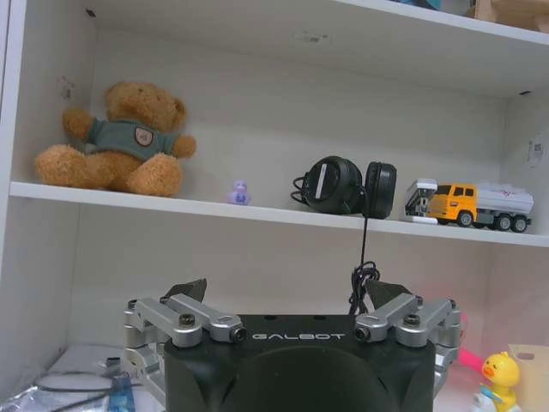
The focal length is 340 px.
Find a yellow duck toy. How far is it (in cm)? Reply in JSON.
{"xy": [500, 368], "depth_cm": 59.8}
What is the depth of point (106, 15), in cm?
62.1
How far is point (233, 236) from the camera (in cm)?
72.8
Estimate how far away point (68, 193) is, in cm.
45.2
